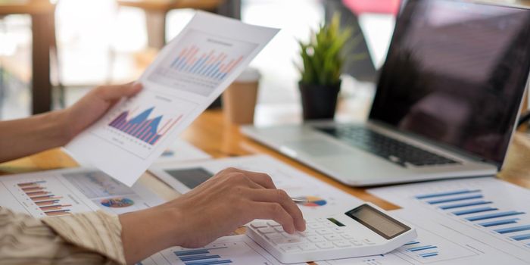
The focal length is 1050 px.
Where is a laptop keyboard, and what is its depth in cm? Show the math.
Location: (385, 145)
Endpoints: (316, 127), (457, 162)
Apparent size = √((457 - 316)² + (162 - 127)²) = 145 px
Actual size ≈ 24.3 cm
Distance from the camera = focal length · actual size / apparent size = 1050 · 24.3 / 145 = 176.0 cm
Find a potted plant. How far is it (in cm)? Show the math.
Location: (322, 70)
Endpoints: (313, 119), (335, 14)
Apparent size = √((335 - 313)² + (119 - 14)²) = 107 px
Actual size ≈ 19.8 cm
Distance from the camera = focal length · actual size / apparent size = 1050 · 19.8 / 107 = 194.3 cm
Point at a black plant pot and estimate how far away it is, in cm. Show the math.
Location: (319, 101)
Endpoints: (302, 104), (338, 95)
Apparent size = √((338 - 302)² + (104 - 95)²) = 37 px
Actual size ≈ 6.9 cm
Distance from the camera = focal length · actual size / apparent size = 1050 · 6.9 / 37 = 195.8 cm
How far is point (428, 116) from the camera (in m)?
1.809
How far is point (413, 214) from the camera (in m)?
1.475
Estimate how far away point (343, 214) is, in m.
1.436
